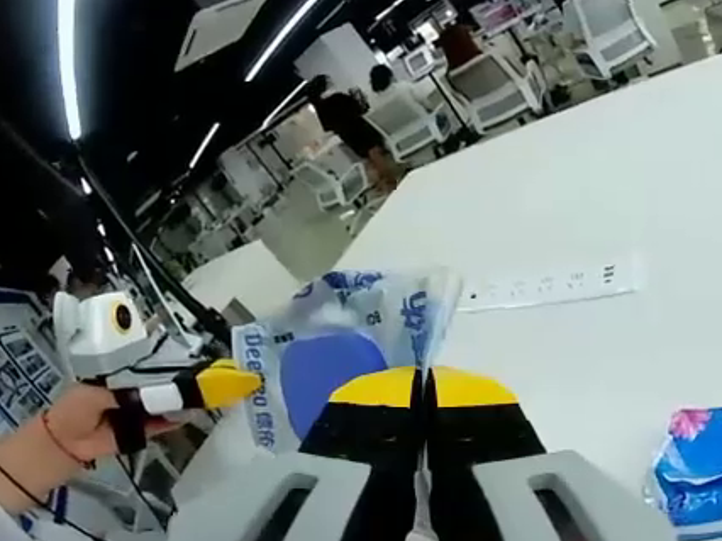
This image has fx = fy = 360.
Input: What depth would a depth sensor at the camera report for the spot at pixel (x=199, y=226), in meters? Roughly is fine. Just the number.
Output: 5.3
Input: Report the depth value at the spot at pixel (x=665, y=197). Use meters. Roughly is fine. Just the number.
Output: 0.3
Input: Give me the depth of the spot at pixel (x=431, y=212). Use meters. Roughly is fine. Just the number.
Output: 0.8
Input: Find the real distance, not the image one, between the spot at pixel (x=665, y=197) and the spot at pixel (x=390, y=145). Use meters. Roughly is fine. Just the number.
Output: 2.9
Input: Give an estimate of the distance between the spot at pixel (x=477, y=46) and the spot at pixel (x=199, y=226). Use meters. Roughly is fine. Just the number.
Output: 4.9
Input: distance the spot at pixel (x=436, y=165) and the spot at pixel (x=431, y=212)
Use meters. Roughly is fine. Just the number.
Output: 0.3
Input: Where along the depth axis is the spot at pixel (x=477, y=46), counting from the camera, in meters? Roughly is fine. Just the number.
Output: 1.8
